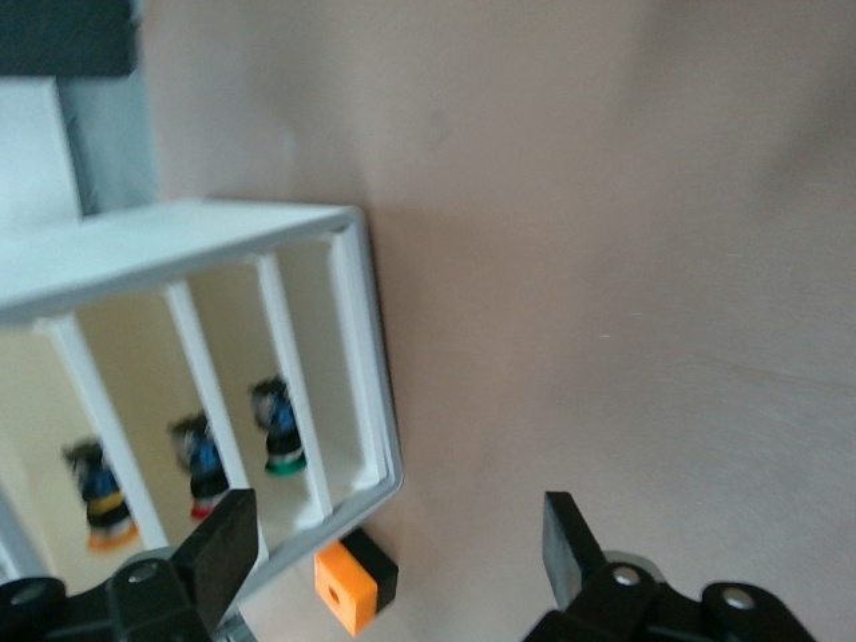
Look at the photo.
In image terms, is the point at 100,498 left of the end effector? (Y/N) Y
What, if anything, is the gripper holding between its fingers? The gripper is holding nothing between its fingers.
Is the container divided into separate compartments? Yes, it is.
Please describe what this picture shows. The picture shows a black two-fingered gripper above a plain, light brownish surface, beside a white compartmented container holding small dark figures with coloured bases, with an orange and black block nearby.
How far must you still advance to be level with the point at 100,498? (in meters) 0.183 meters
